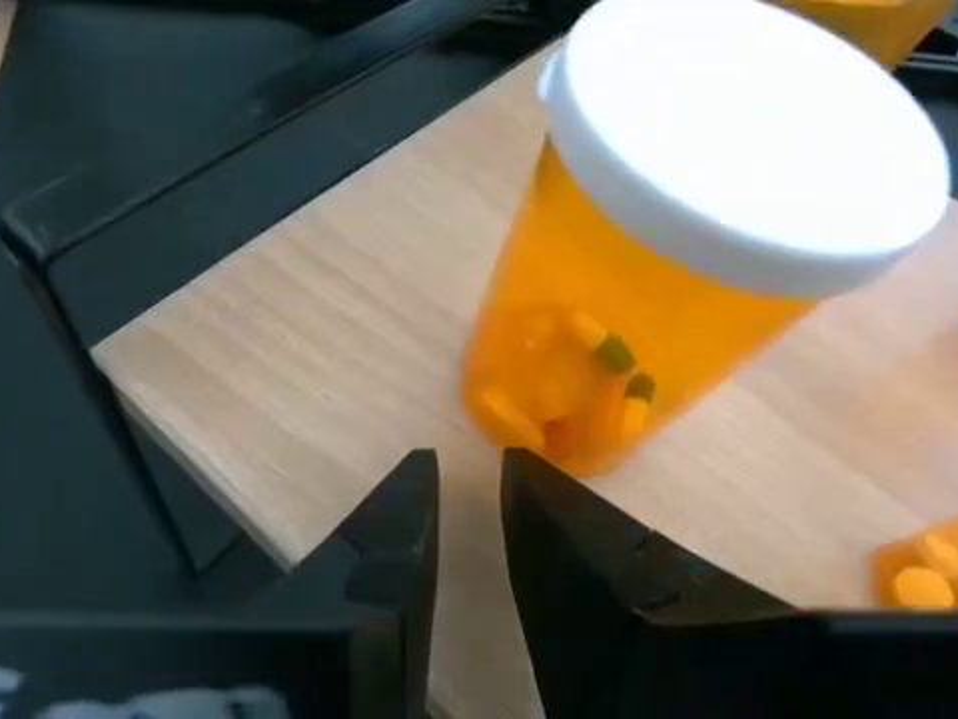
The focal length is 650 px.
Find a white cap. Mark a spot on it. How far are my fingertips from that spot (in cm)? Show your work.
Where the fingertips would meet: pixel (466, 473), depth: about 10.9 cm
White cap: pixel (745, 140), depth: about 6.7 cm
Forward = object depth - fingertip depth = 6.7 - 10.9 = -4.2 cm
Right of the fingertips: about 2.5 cm
Down from the fingertips: about -4.2 cm
Total distance = sqrt(forward^2 + right^2 + down^2) = sqrt((-4.2)^2 + 2.5^2 + (-4.2)^2) = 6.4 cm
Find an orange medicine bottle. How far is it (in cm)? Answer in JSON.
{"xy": [741, 186], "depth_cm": 6.3}
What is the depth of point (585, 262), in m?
0.077
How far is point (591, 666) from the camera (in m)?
0.067
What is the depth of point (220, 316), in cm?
12.2
